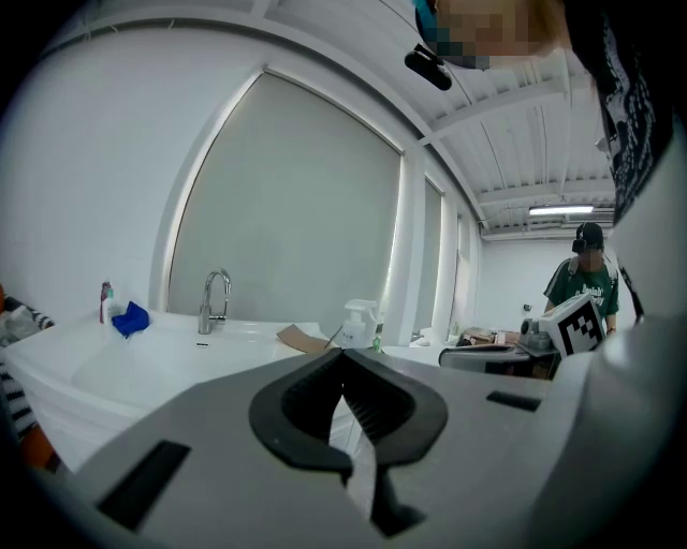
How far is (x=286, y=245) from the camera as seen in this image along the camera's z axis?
902 millimetres

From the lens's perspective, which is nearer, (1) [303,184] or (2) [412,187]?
(1) [303,184]

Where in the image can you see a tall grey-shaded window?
(289, 213)

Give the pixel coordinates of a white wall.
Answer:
[97, 194]

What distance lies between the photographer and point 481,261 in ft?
9.589

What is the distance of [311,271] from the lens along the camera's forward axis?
1.005 meters

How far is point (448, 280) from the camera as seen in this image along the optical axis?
202.0cm

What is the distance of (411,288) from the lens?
4.539 ft

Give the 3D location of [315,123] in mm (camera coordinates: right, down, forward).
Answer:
(-193, -1104, 952)

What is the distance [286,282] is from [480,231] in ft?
13.558

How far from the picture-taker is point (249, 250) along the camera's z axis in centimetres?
78.6

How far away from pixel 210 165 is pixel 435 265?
2454 mm

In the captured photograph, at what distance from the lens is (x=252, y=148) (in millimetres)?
741

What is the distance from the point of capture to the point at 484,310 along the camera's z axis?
2724mm

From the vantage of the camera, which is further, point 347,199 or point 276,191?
point 347,199

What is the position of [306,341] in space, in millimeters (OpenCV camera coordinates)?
(-145, 299, 644)

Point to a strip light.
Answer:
(560, 209)

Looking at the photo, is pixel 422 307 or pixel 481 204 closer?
pixel 422 307

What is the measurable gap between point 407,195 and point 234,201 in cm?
148.4

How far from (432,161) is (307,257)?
1.997 meters
